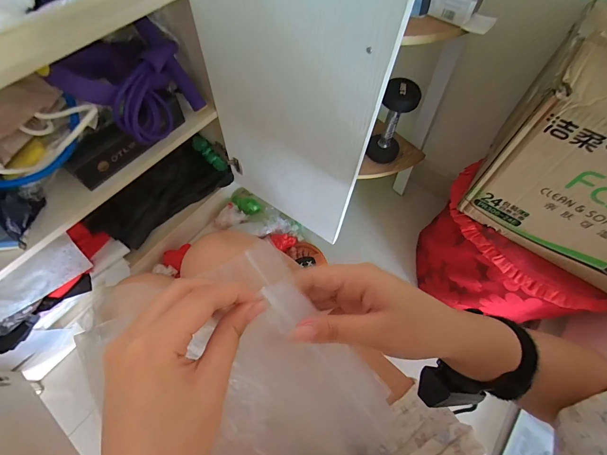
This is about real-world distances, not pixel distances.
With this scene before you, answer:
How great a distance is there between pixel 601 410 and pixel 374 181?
0.858 meters

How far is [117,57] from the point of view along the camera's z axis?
1.933 feet

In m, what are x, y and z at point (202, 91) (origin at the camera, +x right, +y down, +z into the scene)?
(-0.228, -0.305, 0.702)

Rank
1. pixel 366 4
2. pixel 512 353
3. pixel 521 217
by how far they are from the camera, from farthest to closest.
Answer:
pixel 521 217 → pixel 366 4 → pixel 512 353

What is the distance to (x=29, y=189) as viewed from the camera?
0.556 m

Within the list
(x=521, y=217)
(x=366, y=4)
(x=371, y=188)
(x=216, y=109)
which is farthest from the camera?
(x=371, y=188)

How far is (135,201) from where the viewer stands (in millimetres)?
774

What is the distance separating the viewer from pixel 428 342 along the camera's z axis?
0.221 m

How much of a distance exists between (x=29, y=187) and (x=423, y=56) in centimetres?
85.0

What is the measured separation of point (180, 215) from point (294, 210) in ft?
1.072

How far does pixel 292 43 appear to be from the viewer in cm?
46.1

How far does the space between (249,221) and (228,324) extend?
787 mm

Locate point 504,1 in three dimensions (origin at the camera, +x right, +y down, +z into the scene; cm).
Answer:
(44.0, -49.6, 68.4)

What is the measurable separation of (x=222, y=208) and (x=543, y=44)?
890 mm

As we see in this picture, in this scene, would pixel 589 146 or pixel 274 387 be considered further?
pixel 589 146

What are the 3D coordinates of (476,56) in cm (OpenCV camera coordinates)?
(44.0, -43.7, 79.4)

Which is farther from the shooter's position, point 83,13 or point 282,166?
point 282,166

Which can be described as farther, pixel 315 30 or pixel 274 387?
pixel 315 30

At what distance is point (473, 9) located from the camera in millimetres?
553

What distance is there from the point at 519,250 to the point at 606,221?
0.151 metres

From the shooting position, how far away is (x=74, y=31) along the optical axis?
1.445 ft

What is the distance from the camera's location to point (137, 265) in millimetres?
818

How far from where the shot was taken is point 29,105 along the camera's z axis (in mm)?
498
